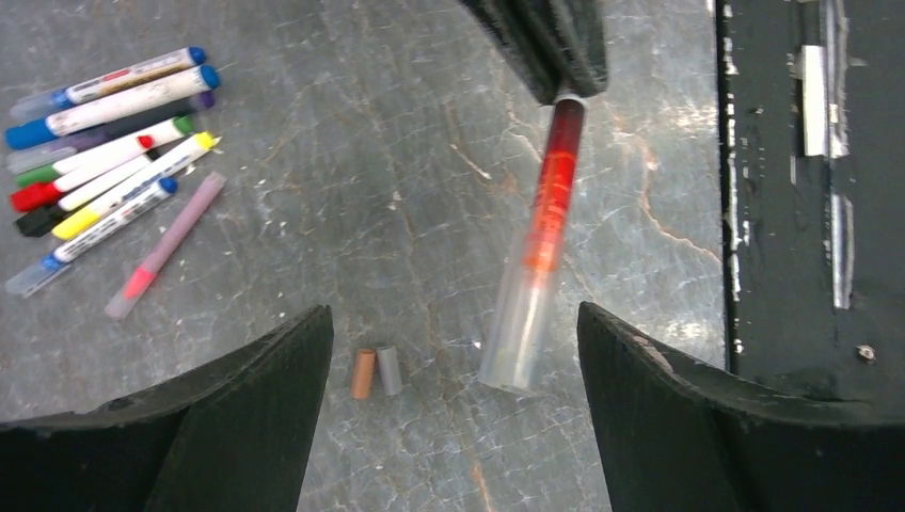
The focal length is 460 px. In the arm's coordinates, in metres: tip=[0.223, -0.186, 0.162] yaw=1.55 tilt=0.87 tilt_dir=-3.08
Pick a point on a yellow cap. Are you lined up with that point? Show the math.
Yellow cap: pixel (83, 218)
Going straight down, the gripper lands at: (478, 282)
Error right in the picture ≈ -0.261 m
Error up in the picture ≈ 0.045 m
Picture right, in the arm's axes = (cos(yaw), sin(yaw)) = (cos(1.55), sin(1.55)) = (0.021, 1.000)
Picture up, in the arm's axes = (-sin(yaw), cos(yaw)) = (-1.000, 0.021)
Move = error right * picture right + error up * picture up = -0.261 * (0.021, 1.000) + 0.045 * (-1.000, 0.021) = (-0.050, -0.260) m
Goal = tip + move = (0.223, -0.186) + (-0.050, -0.260) = (0.173, -0.446) m
Length of the move = sqrt((-0.050)^2 + (-0.260)^2) = 0.265 m
Lined up (within 0.02 m)? 0.265 >= 0.02, so no
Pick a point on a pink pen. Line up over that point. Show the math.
Pink pen: pixel (140, 282)
Going straight down, the gripper lands at: (478, 282)
Error right in the picture ≈ -0.228 m
Error up in the picture ≈ 0.001 m
Picture right, in the arm's axes = (cos(yaw), sin(yaw)) = (cos(1.55), sin(1.55)) = (0.021, 1.000)
Picture up, in the arm's axes = (-sin(yaw), cos(yaw)) = (-1.000, 0.021)
Move = error right * picture right + error up * picture up = -0.228 * (0.021, 1.000) + 0.001 * (-1.000, 0.021) = (-0.006, -0.228) m
Goal = tip + move = (0.223, -0.186) + (-0.006, -0.228) = (0.217, -0.414) m
Length of the move = sqrt((-0.006)^2 + (-0.228)^2) = 0.228 m
Lined up to begin with (within 0.02 m)? 0.228 >= 0.02, so no
